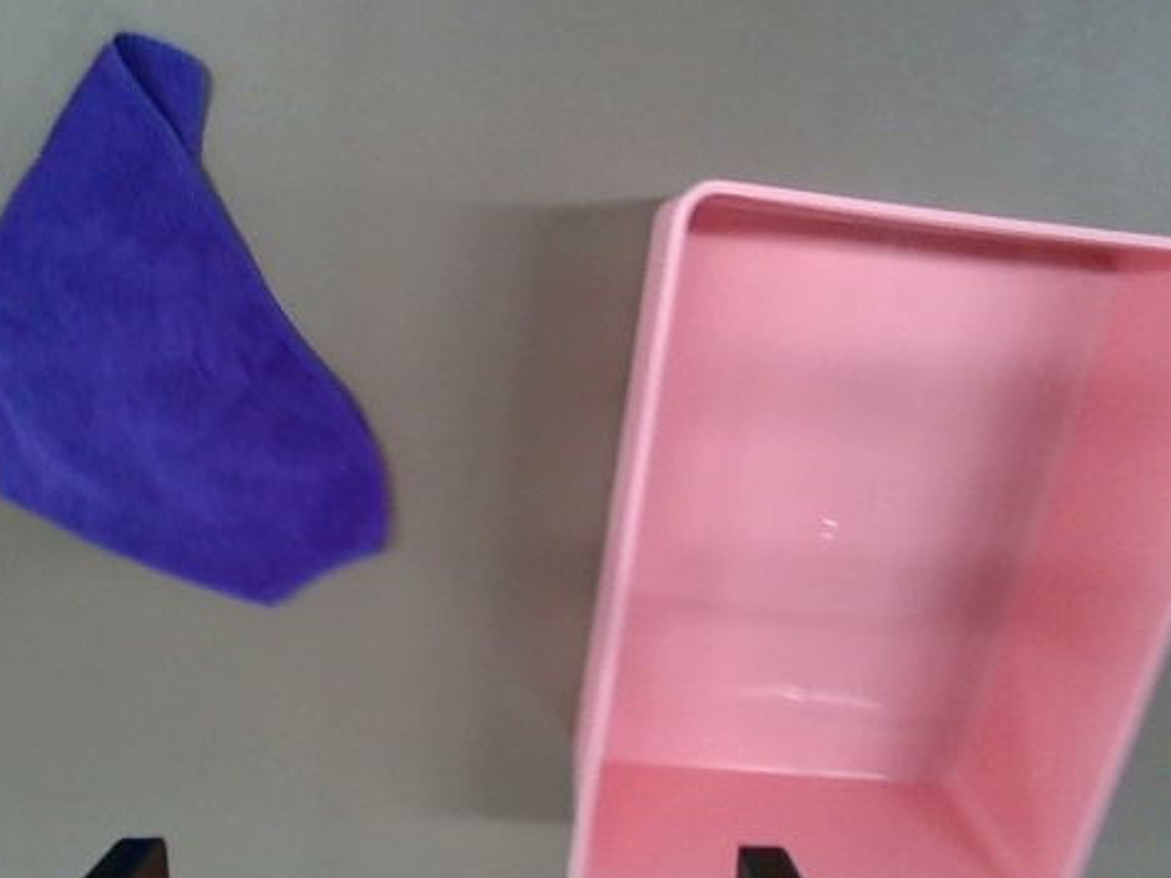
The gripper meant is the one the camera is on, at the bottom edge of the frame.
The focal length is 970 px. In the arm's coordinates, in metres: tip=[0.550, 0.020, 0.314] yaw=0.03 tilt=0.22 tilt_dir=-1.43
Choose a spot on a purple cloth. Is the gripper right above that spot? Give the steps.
Purple cloth: pixel (170, 389)
Going straight down, the gripper lands at: (479, 421)
Gap right in the picture ≈ -0.146 m
Gap up in the picture ≈ 0.018 m
Picture right, in the arm's axes = (cos(yaw), sin(yaw)) = (cos(0.03), sin(0.03)) = (1.000, 0.030)
Picture up, in the arm's axes = (-sin(yaw), cos(yaw)) = (-0.030, 1.000)
Move = gap right × picture right + gap up × picture up = -0.146 × (1.000, 0.030) + 0.018 × (-0.030, 1.000) = (-0.147, 0.014) m
Target = tip + move = (0.550, 0.020) + (-0.147, 0.014) = (0.403, 0.034) m
Length of the move = √((-0.147)² + 0.014²) = 0.148 m
Lined up (within 0.02 m)? 0.148 ≥ 0.02, so no
